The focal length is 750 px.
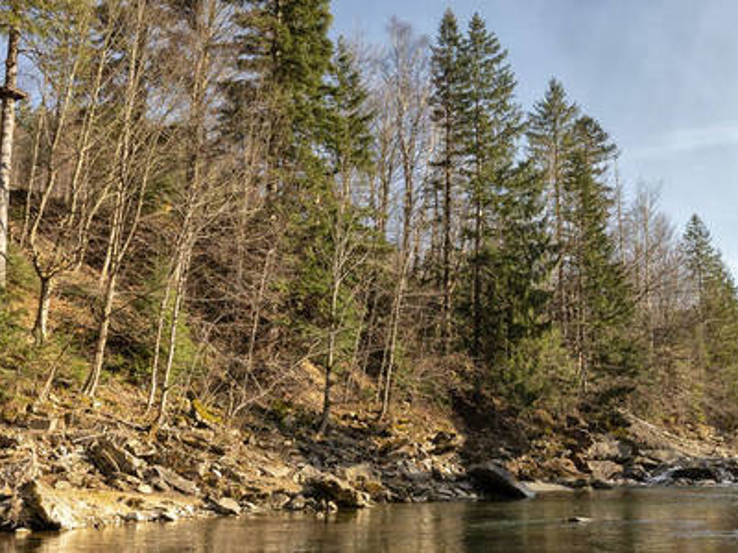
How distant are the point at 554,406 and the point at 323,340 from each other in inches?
417

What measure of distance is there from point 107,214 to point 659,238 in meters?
30.5

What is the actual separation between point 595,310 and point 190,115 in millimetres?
20796

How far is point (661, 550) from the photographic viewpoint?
9.14 meters

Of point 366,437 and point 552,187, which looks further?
point 552,187

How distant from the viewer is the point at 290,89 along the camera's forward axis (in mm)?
26969

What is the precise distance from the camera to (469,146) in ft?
108

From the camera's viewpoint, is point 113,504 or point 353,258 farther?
point 353,258

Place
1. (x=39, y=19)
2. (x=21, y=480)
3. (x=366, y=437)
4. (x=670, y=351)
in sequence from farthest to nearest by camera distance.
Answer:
1. (x=670, y=351)
2. (x=366, y=437)
3. (x=39, y=19)
4. (x=21, y=480)

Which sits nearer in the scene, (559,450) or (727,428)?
(559,450)

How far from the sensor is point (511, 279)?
29547 mm

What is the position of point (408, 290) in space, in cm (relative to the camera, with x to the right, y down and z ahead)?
(153, 51, 2796)

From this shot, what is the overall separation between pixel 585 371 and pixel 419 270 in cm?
842

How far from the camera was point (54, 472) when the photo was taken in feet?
44.9

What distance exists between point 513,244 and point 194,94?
1548 cm

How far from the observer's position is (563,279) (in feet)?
117

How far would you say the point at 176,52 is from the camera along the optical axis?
19.0 metres

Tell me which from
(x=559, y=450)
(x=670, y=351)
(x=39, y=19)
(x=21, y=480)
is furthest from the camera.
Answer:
(x=670, y=351)

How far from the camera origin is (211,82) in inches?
811

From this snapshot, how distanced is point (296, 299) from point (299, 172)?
4.43 meters

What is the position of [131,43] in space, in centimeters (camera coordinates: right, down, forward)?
(-532, -535, 1835)

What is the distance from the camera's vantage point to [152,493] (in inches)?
573

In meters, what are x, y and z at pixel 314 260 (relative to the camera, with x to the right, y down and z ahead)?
(-1.58, -0.48, 23.67)
